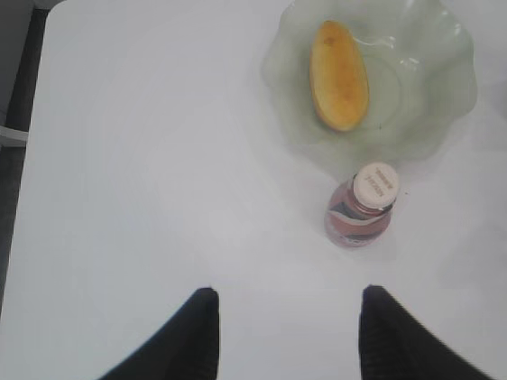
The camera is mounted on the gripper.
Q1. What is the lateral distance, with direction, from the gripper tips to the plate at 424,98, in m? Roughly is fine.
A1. right 0.15

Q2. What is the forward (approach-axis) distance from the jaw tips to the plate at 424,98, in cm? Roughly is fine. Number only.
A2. 40

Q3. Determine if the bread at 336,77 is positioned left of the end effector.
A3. No

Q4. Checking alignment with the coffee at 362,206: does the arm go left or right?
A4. right

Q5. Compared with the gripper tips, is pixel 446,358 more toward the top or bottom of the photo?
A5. Bottom

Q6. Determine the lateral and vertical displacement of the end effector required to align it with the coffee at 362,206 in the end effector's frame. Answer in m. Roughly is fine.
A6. right 0.06; down 0.05

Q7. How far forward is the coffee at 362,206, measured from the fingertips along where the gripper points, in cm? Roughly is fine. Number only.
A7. 21

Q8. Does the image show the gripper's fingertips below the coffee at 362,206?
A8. Yes

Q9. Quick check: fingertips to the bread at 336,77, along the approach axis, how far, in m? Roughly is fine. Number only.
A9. 0.36

